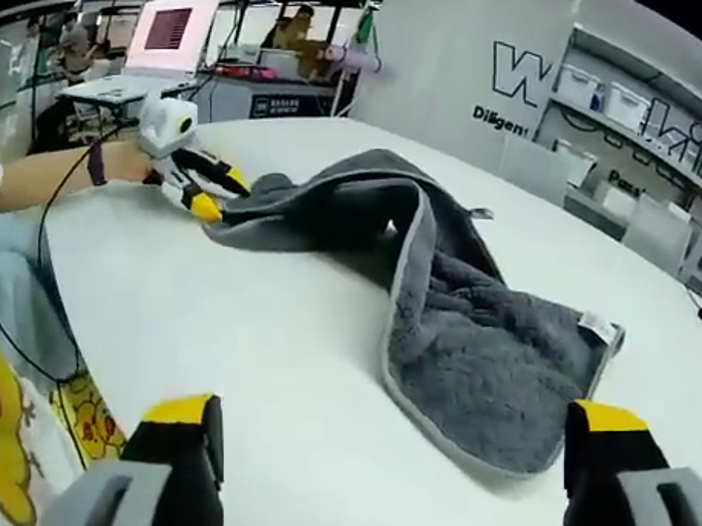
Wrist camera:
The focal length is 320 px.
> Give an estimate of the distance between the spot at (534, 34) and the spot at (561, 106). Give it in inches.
26.7in
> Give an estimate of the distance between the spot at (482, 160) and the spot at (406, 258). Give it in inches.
105.3in
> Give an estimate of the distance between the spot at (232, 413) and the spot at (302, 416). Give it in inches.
2.1in
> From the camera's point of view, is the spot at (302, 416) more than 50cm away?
No
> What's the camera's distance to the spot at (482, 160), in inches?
100.5in
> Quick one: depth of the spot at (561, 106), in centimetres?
197.2cm
